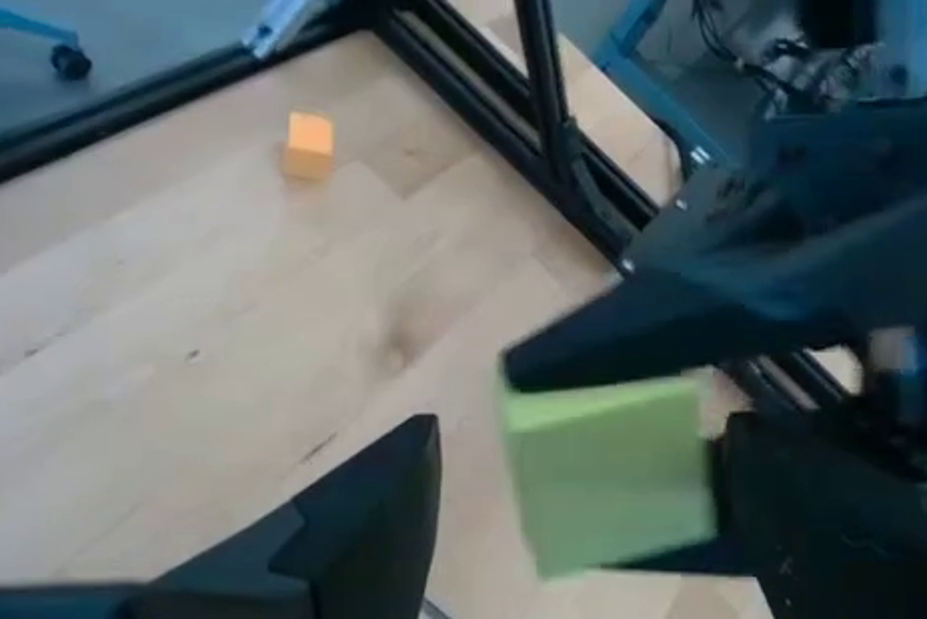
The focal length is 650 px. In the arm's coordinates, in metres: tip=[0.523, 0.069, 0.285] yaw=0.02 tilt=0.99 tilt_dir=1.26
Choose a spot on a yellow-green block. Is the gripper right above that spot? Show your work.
Yellow-green block: pixel (607, 451)
Going straight down, the gripper lands at: (578, 454)
Gap right in the image ≈ 0.005 m
Gap up in the image ≈ 0.001 m
Image right, in the arm's axes = (cos(yaw), sin(yaw)) = (cos(0.02), sin(0.02)) = (1.000, 0.020)
Image up, in the arm's axes = (-sin(yaw), cos(yaw)) = (-0.020, 1.000)
Move = gap right · image right + gap up · image up = 0.005 · (1.000, 0.020) + 0.001 · (-0.020, 1.000) = (0.005, 0.001) m
Target = tip + move = (0.523, 0.069) + (0.005, 0.001) = (0.528, 0.070) m
Length of the move = √(0.005² + 0.001²) = 0.005 m
Lined up (within 0.02 m)? 0.005 < 0.02, so yes
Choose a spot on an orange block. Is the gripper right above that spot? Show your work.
Orange block: pixel (309, 147)
Going straight down, the gripper lands at: (578, 454)
Gap right in the image ≈ -0.047 m
Gap up in the image ≈ 0.302 m
Image right, in the arm's axes = (cos(yaw), sin(yaw)) = (cos(0.02), sin(0.02)) = (1.000, 0.020)
Image up, in the arm's axes = (-sin(yaw), cos(yaw)) = (-0.020, 1.000)
Move = gap right · image right + gap up · image up = -0.047 · (1.000, 0.020) + 0.302 · (-0.020, 1.000) = (-0.053, 0.301) m
Target = tip + move = (0.523, 0.069) + (-0.053, 0.301) = (0.470, 0.370) m
Length of the move = √((-0.053)² + 0.301²) = 0.306 m
Lined up (within 0.02 m)? 0.306 ≥ 0.02, so no
